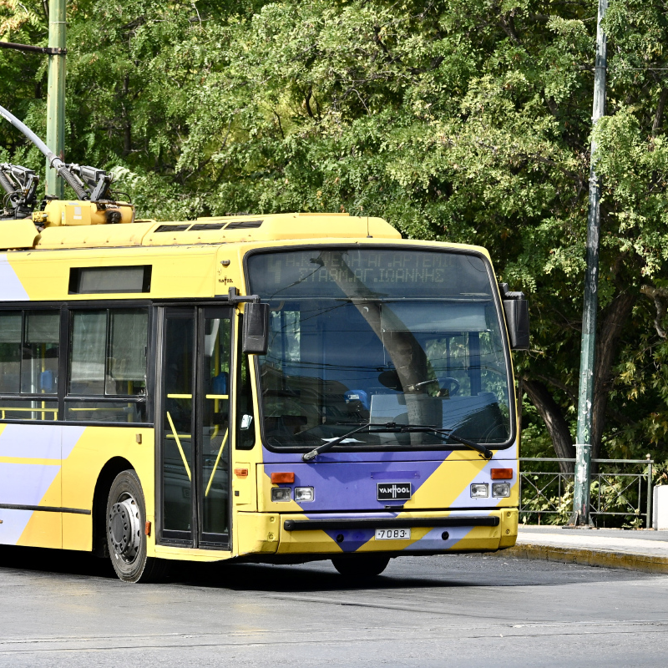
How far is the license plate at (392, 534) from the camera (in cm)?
3314.0
